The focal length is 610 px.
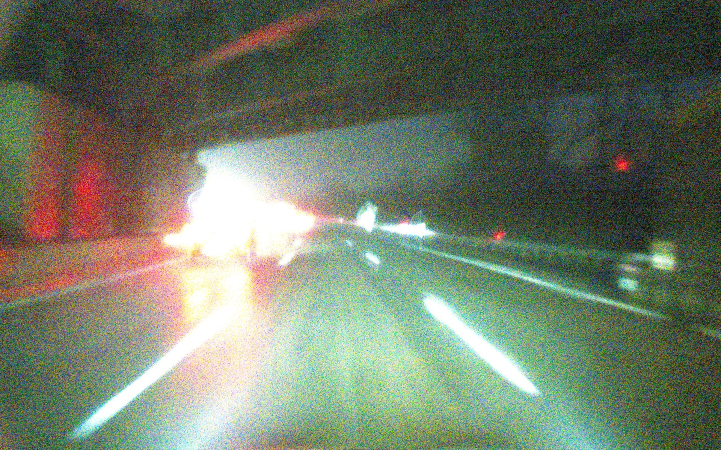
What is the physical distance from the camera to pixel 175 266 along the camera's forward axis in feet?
60.3

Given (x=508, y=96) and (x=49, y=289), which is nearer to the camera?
(x=49, y=289)

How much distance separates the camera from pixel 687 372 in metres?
6.28

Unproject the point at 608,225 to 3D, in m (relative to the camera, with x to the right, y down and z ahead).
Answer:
(14.60, 0.23, 36.56)

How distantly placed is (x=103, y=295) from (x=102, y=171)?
27.6ft

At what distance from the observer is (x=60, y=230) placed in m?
16.4

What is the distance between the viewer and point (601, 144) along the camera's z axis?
5112 centimetres

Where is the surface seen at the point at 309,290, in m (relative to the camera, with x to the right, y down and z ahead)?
(-1.25, 1.44, 13.33)

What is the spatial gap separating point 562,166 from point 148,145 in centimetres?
3748

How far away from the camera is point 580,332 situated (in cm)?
844

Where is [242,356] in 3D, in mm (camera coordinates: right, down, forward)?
(-1364, 1426, 6698)

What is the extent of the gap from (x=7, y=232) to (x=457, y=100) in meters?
12.1

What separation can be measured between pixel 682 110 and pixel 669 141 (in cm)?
69

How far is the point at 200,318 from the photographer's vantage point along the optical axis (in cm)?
919

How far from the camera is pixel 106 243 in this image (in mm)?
17877

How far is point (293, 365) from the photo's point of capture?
638 centimetres

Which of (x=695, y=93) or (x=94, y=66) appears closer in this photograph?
(x=695, y=93)

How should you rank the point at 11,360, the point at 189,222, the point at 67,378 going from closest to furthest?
the point at 67,378 < the point at 11,360 < the point at 189,222

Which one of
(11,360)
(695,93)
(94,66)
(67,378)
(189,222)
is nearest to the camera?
(67,378)

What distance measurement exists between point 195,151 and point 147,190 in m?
11.2

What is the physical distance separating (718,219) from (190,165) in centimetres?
2551

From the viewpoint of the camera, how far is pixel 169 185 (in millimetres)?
27546

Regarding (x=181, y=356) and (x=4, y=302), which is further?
(x=4, y=302)
